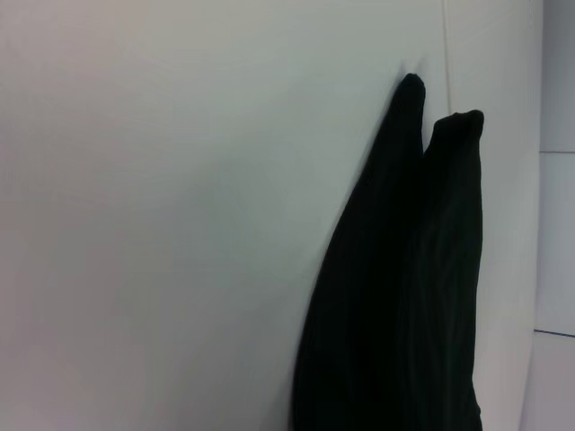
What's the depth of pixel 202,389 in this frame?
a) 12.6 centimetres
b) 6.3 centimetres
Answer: a
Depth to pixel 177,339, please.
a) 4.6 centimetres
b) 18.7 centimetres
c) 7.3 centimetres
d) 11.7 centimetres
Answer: d
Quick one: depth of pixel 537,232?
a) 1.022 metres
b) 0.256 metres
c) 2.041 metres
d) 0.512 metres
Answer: a
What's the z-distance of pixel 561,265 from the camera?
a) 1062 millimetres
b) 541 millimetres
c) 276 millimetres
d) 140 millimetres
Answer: a
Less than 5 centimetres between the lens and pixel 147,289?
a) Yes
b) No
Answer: b
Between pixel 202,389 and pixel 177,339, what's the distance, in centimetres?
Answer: 1.6 centimetres.
